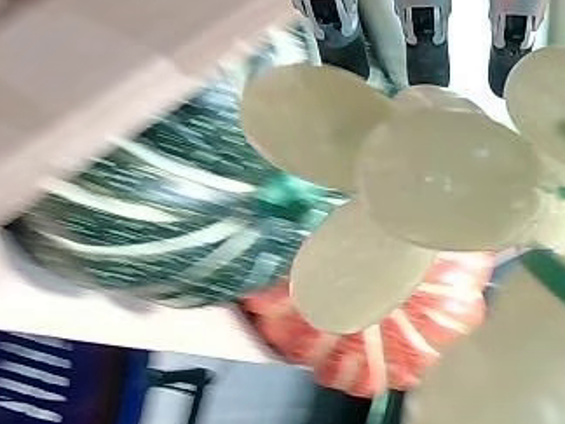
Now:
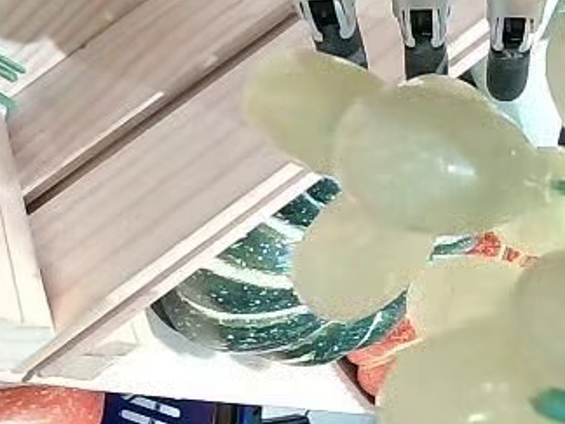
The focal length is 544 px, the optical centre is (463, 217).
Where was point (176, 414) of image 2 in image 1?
[68, 365]
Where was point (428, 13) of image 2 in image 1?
on the gripper
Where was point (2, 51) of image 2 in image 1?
out of view
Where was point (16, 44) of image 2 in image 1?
out of view
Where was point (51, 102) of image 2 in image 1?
out of view
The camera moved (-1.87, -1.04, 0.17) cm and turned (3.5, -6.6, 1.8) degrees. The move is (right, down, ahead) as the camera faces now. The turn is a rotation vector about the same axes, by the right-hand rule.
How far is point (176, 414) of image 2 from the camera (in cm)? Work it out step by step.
Same point in image 1: (68, 365)
Lens distortion: small
Corrected for the turn = (68, 365) rotated by (-3.5, 6.6, -1.8) degrees = (155, 400)
Disparity in x = 155 − 176 = -21 px
Pixels from centre = 155 − 463 = -308 px
Depth = (focal length × move right − pixels from centre × move ahead) / disparity = (544 × (-1.87) − (-308) × 0.17) / (-21) = (-1017.28 − (-52.36)) / (-21) = -964.92 / (-21) = 45.9 cm
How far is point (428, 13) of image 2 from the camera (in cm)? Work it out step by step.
Same point in image 1: it moves with the camera, so can't triangulate
Estimated depth ≈ 15.2 cm
